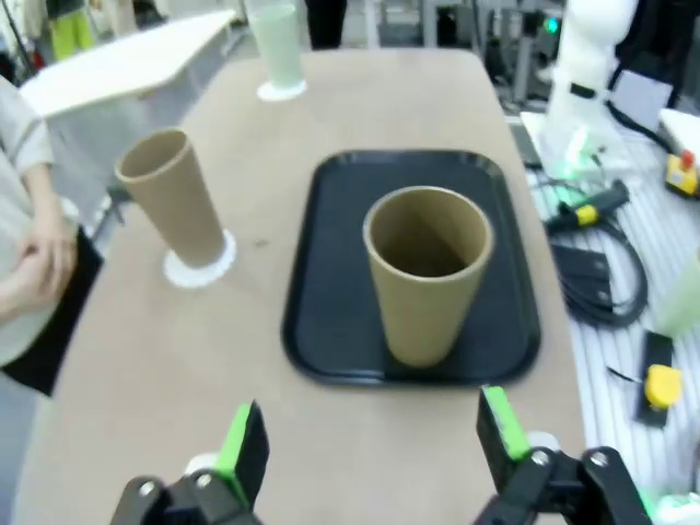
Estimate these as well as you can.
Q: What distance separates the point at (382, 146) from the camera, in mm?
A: 586
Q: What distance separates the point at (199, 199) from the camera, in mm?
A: 409
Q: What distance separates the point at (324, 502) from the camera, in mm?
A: 305
